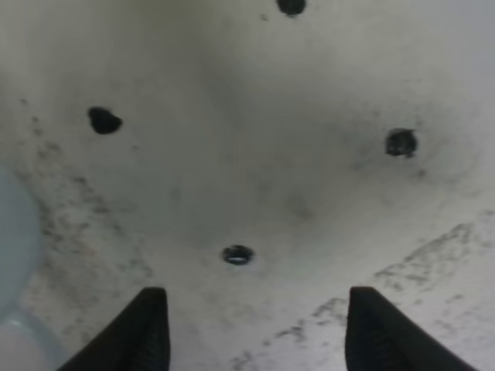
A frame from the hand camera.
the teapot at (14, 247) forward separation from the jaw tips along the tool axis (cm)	5
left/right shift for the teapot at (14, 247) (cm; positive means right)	-9
